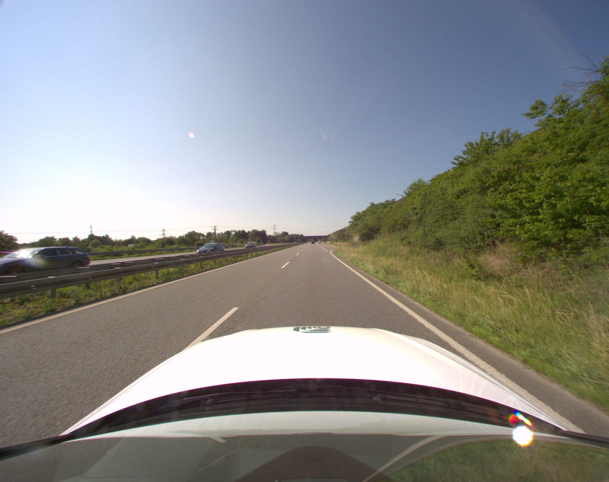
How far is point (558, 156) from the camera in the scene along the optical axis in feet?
23.1

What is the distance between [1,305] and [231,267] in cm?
860

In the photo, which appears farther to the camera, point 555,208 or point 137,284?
point 137,284

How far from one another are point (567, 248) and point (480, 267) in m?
2.13

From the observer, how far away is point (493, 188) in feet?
30.3

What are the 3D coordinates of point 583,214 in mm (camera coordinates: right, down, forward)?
(7182, -661, 5952)

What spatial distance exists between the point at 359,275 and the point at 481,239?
505cm

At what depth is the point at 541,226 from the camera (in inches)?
261

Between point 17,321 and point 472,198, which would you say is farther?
point 472,198

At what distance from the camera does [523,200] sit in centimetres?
711

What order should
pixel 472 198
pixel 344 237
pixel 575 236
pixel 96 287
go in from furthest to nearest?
pixel 344 237 → pixel 472 198 → pixel 96 287 → pixel 575 236

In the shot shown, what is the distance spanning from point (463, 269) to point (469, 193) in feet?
17.3

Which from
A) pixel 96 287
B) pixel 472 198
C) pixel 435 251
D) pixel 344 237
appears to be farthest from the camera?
pixel 344 237

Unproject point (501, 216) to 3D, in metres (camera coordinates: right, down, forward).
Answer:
(7.36, -0.88, 8.72)

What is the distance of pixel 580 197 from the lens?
598 centimetres

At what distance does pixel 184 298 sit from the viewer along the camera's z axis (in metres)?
6.25

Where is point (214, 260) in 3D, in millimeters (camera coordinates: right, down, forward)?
(-6898, 1511, 16642)

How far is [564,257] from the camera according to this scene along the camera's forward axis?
5839 millimetres

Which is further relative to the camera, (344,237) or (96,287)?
(344,237)

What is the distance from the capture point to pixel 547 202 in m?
6.53

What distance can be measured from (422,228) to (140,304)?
14252 mm

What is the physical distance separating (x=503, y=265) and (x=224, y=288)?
9381 millimetres

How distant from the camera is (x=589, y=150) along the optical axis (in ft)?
20.2
